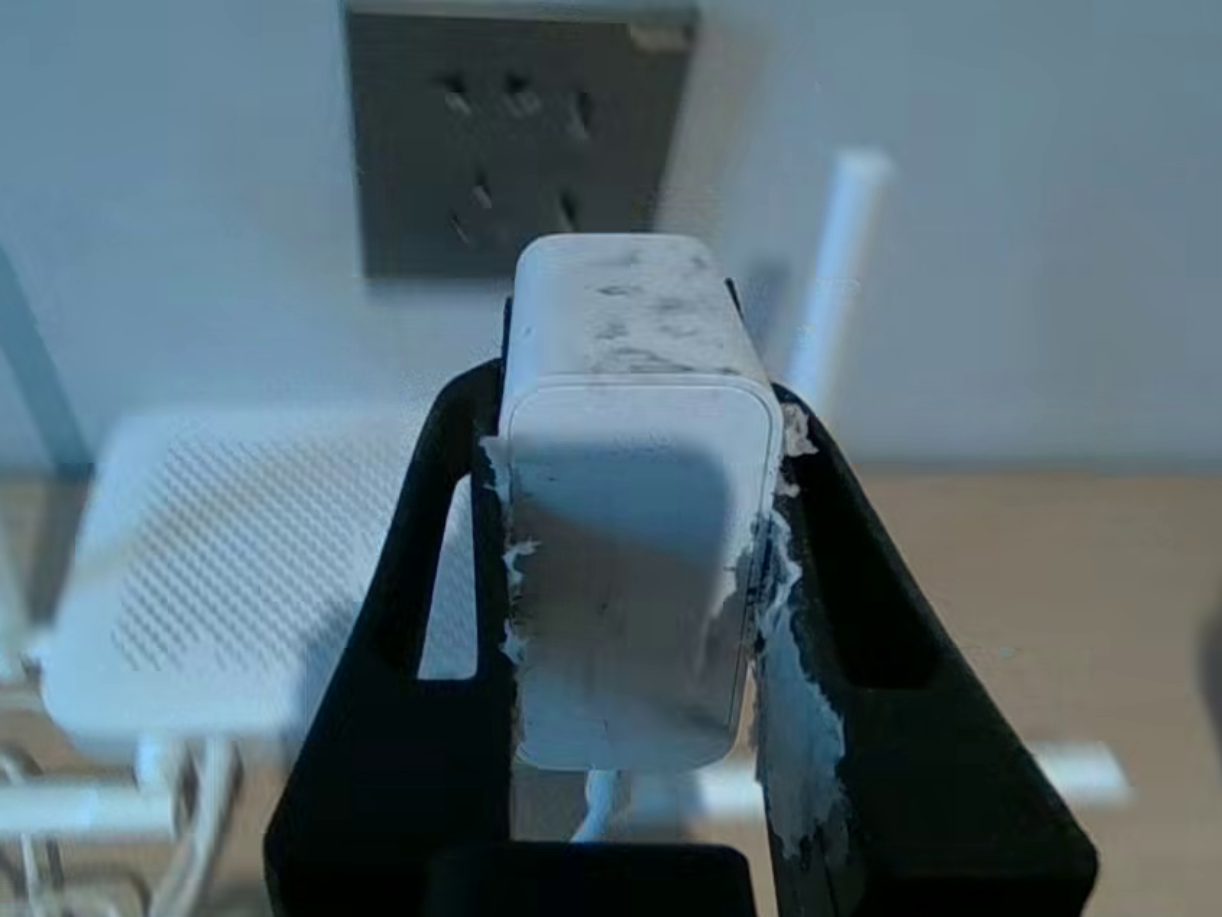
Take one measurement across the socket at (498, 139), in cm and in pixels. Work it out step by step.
True size ≈ 9.0 cm
Edges: (352, 138), (673, 142)
Apparent size = √((673 − 352)² + (142 − 138)²) = 321 px
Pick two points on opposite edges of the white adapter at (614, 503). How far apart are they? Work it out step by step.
True size ≈ 3.0 cm
Edges: (502, 503), (772, 503)
Apparent size = 772 − 502 = 270 px
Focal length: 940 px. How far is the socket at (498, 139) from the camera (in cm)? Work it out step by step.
Depth = focal length × true size ÷ apparent size = 940 × 9.0 ÷ 321 = 26.4 cm
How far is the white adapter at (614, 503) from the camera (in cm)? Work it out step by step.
Depth = focal length × true size ÷ apparent size = 940 × 3.0 ÷ 270 = 10.4 cm
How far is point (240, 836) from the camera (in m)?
0.292
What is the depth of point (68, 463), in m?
0.362
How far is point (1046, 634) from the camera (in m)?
0.358
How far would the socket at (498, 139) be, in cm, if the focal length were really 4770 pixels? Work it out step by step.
Depth = focal length × true size ÷ apparent size = 4770 × 9.0 ÷ 321 = 133.7 cm
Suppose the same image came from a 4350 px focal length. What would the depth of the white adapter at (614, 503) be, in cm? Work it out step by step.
Depth = focal length × true size ÷ apparent size = 4350 × 3.0 ÷ 270 = 48.3 cm
